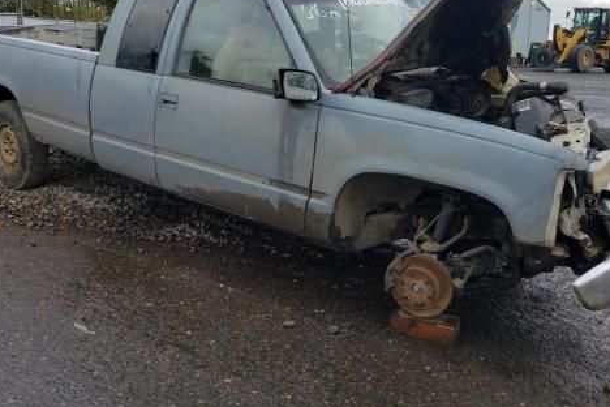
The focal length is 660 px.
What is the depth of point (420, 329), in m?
3.48
